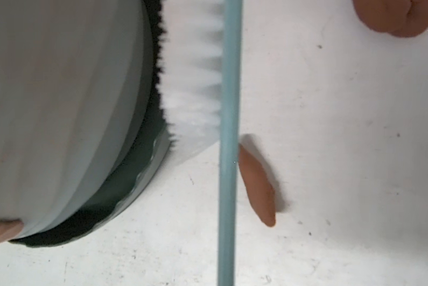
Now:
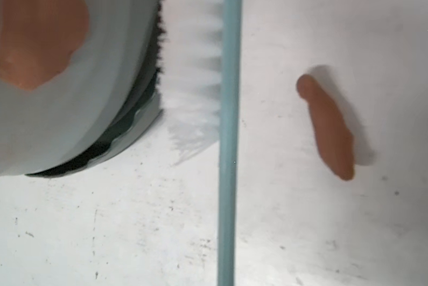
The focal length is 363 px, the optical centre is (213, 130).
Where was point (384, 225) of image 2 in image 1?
[302, 260]
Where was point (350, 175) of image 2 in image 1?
[273, 221]
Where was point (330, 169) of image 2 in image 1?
[258, 217]
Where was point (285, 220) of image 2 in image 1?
hidden
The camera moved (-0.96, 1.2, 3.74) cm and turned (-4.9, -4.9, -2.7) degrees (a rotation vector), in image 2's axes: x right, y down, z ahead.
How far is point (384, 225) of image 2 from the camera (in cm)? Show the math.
In image 1: (302, 260)
Lens distortion: small, but non-square pixels can throw off triangulation
Depth by eye ≈ 13.9 cm
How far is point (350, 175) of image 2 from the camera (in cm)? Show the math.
In image 1: (273, 221)
Lens distortion: small, but non-square pixels can throw off triangulation
Depth by eye ≈ 14.2 cm
